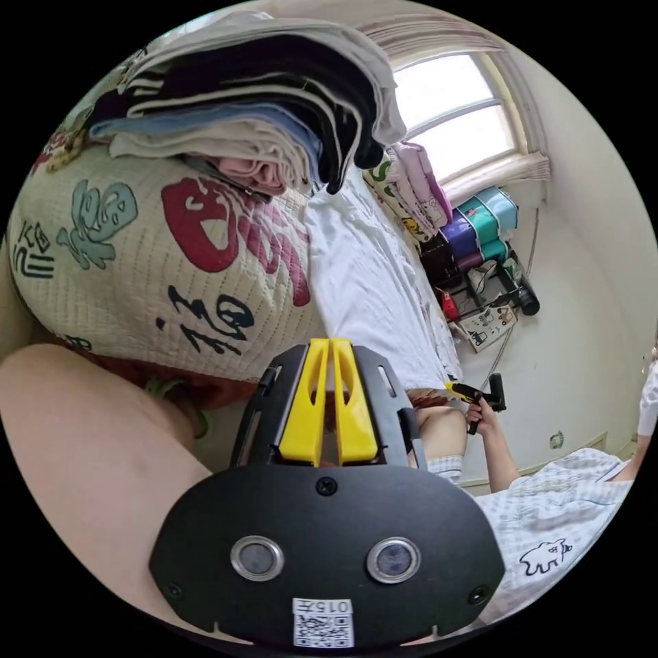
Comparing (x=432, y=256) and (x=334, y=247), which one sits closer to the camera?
(x=334, y=247)

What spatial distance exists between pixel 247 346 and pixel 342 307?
0.170 m

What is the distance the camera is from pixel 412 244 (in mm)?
1925

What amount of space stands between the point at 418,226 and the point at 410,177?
22.28 inches

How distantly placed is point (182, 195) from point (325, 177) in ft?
0.681

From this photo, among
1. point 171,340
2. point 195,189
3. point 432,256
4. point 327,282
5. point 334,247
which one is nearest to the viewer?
point 195,189

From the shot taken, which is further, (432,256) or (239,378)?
(432,256)

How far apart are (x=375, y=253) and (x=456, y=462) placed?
754 millimetres

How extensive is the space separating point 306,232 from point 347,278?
12.5 cm

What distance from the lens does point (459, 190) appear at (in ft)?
6.059

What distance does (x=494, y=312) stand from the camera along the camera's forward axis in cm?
221.5

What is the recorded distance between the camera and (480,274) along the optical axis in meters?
2.196

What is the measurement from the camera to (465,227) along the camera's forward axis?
6.321ft

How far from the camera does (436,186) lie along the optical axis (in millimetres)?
1343

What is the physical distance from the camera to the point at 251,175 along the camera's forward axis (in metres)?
0.225

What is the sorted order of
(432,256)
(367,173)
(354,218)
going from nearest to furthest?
(354,218) < (367,173) < (432,256)

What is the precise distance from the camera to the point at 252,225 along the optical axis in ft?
0.789

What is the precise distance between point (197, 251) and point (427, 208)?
85.13 inches

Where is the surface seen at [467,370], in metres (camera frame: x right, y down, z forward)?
(2.076, 0.522, 2.468)

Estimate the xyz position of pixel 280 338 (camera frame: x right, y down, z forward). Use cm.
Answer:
(-7.5, 0.3, 28.5)

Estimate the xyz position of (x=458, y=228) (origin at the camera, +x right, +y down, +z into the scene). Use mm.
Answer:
(1710, -1432, 2000)

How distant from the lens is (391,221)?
1.418 metres

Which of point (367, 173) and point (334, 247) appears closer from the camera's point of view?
point (334, 247)
